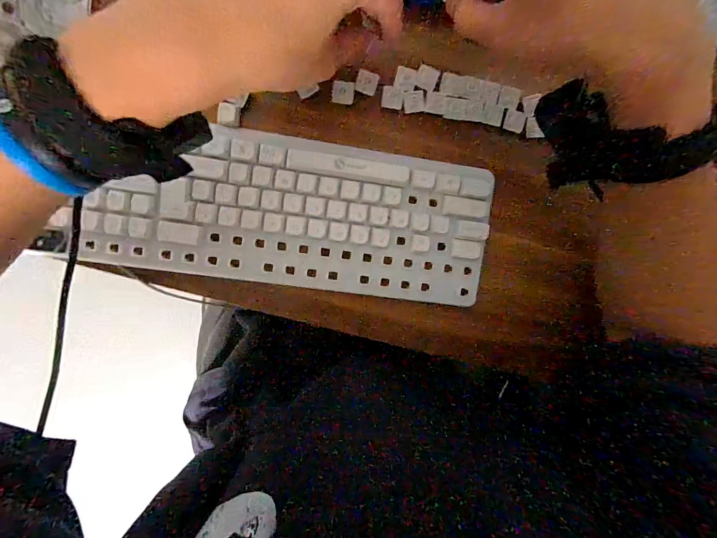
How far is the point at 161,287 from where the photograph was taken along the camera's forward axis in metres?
0.301

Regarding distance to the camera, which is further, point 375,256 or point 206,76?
point 375,256

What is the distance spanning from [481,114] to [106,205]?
1.080 ft

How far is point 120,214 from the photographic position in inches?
10.64

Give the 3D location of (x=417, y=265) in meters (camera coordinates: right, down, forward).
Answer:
(0.054, -0.003, 0.302)

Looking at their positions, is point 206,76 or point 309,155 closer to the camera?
point 206,76

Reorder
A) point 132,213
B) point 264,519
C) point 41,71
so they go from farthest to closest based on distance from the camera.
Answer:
point 132,213, point 264,519, point 41,71

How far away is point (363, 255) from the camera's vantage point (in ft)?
0.971

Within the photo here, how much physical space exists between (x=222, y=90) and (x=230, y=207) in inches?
5.02

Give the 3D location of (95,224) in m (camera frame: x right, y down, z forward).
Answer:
(-0.214, -0.036, 0.269)

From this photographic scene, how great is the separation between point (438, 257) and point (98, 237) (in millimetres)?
289

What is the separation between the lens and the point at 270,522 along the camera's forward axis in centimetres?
23.0

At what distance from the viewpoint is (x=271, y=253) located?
0.950 ft

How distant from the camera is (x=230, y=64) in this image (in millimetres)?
164

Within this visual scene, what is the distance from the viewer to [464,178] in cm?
29.8

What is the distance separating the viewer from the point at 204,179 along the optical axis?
0.276m

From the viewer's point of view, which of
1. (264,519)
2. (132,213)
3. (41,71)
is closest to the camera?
(41,71)

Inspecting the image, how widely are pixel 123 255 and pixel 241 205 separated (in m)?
0.107

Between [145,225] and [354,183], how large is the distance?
179 millimetres

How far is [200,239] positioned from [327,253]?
108 millimetres

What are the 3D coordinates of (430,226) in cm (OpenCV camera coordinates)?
(6.5, -3.9, 29.9)

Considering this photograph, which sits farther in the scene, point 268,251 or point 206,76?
point 268,251

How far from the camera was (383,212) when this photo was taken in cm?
29.4
